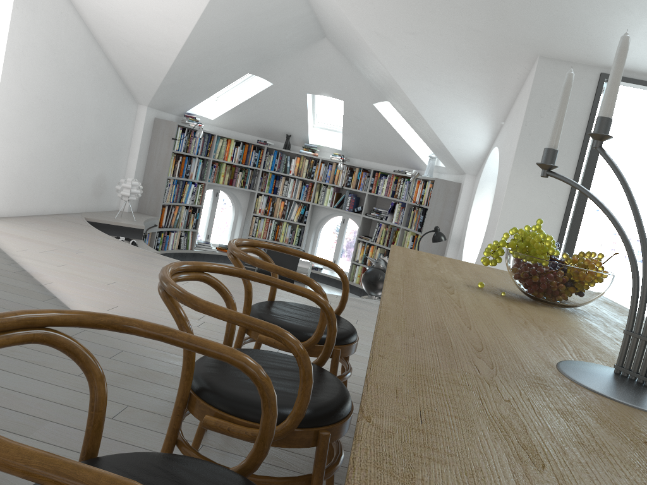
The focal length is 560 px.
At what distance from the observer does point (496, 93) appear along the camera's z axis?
5393 millimetres

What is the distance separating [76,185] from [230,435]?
19.7 feet

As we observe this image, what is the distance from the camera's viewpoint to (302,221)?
977 cm

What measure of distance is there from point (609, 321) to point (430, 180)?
245 inches

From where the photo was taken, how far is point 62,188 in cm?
634

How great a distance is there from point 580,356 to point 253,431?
764 mm

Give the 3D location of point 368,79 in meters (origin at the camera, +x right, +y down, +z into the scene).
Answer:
(0.59, -1.94, 7.44)

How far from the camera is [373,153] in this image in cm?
918

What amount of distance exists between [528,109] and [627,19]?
3.18 ft

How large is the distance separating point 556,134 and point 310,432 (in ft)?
2.99

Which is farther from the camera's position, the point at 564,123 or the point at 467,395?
the point at 564,123

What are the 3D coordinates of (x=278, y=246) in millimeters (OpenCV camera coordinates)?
(-204, 94, 2523)

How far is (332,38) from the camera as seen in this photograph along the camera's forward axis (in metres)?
6.94

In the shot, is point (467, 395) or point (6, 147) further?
point (6, 147)

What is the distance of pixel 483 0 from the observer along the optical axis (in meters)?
4.35

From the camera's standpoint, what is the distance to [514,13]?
4.39m

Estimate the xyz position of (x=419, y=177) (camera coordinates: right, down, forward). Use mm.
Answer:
(1402, -707, 8147)

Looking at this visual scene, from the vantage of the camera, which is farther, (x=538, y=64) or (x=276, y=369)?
(x=538, y=64)

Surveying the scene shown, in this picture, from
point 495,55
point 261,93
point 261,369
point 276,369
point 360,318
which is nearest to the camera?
point 261,369

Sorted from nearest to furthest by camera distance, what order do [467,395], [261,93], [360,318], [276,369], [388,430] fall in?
[388,430]
[467,395]
[276,369]
[360,318]
[261,93]

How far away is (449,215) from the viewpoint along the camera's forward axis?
740 cm

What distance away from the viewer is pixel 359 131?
29.1 ft

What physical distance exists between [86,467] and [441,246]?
708 centimetres
